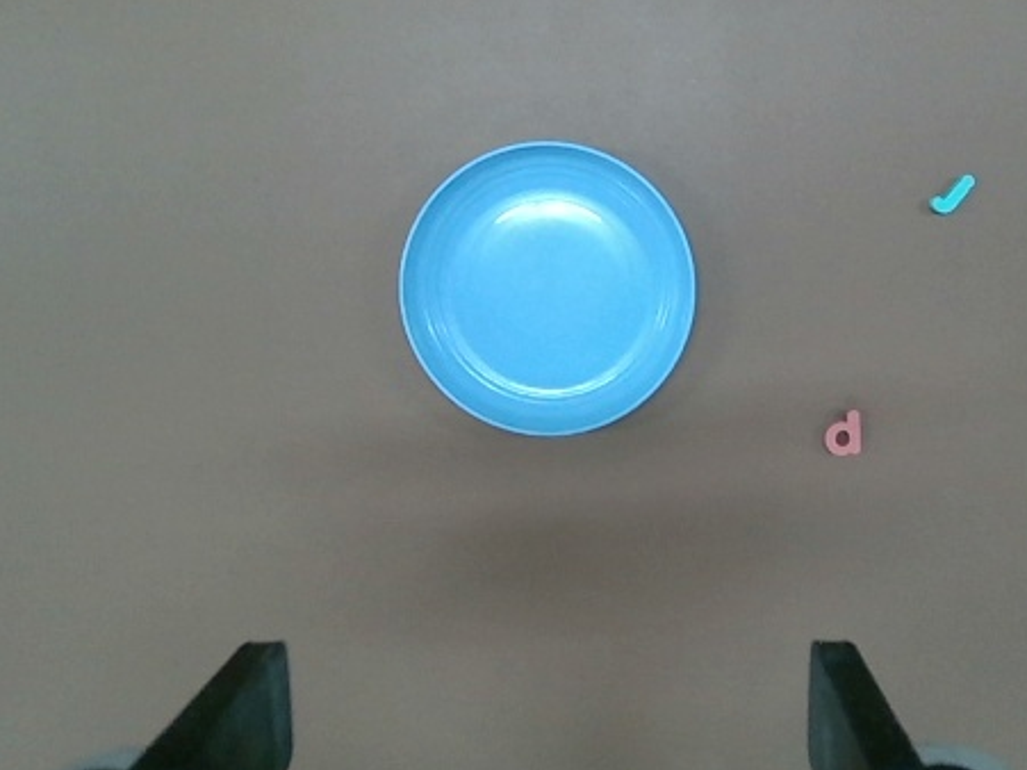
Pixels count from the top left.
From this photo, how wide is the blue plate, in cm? 20 cm
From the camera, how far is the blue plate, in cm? 61 cm
